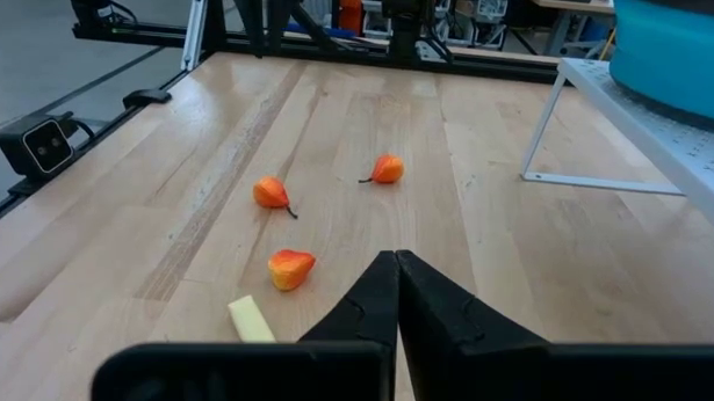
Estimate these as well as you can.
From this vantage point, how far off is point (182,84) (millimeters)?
593 mm
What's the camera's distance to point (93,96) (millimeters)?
2357 mm
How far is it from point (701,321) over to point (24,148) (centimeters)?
60.8 cm
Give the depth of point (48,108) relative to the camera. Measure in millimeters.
2173 mm
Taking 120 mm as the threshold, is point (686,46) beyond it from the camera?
Yes
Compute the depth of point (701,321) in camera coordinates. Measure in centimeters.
29.9 cm
